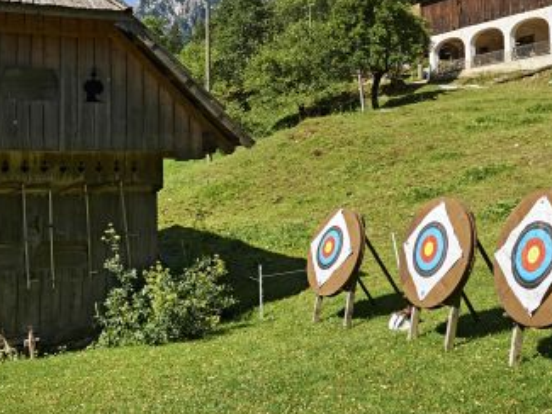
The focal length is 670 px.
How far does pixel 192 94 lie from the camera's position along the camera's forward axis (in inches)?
559

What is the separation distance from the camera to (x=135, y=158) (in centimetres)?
1489

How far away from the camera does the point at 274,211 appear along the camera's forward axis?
24869 mm

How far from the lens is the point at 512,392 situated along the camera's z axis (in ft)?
26.4

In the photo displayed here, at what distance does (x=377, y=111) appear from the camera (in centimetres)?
3717

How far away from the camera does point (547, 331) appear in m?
10.2

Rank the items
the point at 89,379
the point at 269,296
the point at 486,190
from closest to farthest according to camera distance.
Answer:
1. the point at 89,379
2. the point at 269,296
3. the point at 486,190

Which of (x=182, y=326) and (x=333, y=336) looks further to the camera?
(x=182, y=326)

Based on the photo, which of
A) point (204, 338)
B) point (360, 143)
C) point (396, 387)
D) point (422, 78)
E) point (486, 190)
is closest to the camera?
point (396, 387)

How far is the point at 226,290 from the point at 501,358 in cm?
797

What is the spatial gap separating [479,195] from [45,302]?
12.6 meters

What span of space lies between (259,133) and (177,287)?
1134 inches

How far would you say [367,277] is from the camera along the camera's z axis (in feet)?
51.3

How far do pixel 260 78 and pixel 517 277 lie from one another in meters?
39.5

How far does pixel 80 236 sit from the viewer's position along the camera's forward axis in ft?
48.1

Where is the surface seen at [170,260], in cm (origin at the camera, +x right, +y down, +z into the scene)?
(-287, 139, 1858)

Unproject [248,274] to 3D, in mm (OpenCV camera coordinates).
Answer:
(-718, 1699, 18020)

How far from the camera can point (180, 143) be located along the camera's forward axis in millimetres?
14541

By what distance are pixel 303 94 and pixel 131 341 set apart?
3167cm

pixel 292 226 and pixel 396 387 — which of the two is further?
pixel 292 226

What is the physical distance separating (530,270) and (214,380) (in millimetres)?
4738

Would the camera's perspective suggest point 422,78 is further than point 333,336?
Yes

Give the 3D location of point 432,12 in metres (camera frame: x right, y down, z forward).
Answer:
(12.24, -15.28, 51.05)
